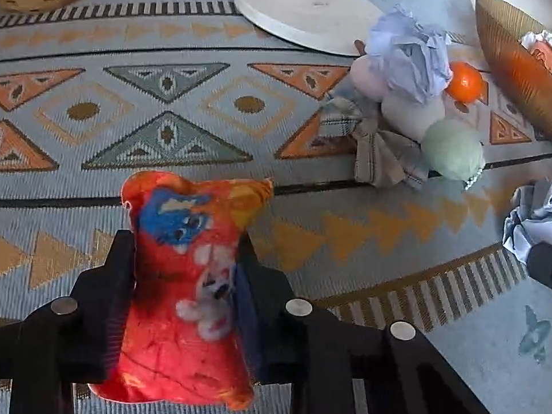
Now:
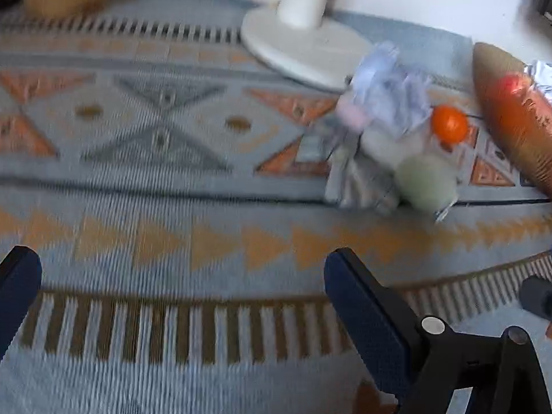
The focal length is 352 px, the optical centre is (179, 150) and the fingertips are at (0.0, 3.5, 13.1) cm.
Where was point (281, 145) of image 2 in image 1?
[299, 124]
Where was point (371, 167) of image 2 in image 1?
[397, 138]
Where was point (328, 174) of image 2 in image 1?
[355, 151]
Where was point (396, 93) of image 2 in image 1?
[417, 58]
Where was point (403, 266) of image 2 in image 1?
[442, 243]
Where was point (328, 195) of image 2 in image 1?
[359, 174]
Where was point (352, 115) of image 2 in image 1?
[370, 84]
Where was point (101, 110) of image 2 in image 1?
[96, 108]
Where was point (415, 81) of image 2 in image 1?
[437, 44]
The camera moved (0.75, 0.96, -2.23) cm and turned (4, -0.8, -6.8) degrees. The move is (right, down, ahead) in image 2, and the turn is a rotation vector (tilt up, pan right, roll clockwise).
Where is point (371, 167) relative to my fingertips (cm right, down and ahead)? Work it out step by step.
Match in image 1: (397, 138)
Lens distortion: too large to triangulate
Depth by eye: about 19.5 cm
Right of the camera: about 11.9 cm
Down from the camera: about 1.1 cm
From the fingertips = (right, down, depth) - fingertips = (11.9, 1.1, 19.5) - (0.0, 3.5, 13.1) = (11.9, -2.4, 6.4) cm
Is that point where the fingertips would close? no
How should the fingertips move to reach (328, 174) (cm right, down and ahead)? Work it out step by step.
Match in image 1: (355, 151)
Lens distortion: too large to triangulate
Depth by eye: about 20.2 cm
Right of the camera: about 9.2 cm
Down from the camera: about 1.5 cm
From the fingertips = (right, down, depth) - fingertips = (9.2, 1.5, 20.2) - (0.0, 3.5, 13.1) = (9.2, -2.0, 7.1) cm
Is that point where the fingertips would close? no
